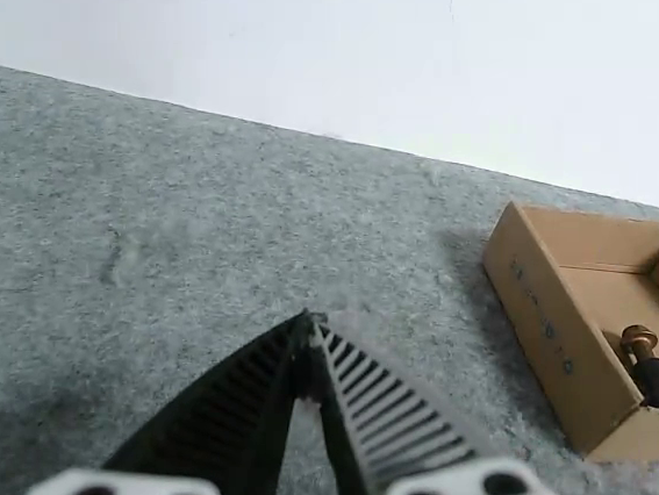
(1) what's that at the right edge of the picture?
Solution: It's an open cardboard box with a brass-coloured and black item inside.
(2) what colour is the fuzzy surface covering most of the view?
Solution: Mottled grey
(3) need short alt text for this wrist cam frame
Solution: A gripper with closed, ribbed black fingers over a grey felt-like surface, with an open cardboard box to the right.
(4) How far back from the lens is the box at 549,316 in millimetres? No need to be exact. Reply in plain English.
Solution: 280 mm or so.
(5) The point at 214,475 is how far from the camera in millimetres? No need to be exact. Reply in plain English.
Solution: Close to 79 mm.
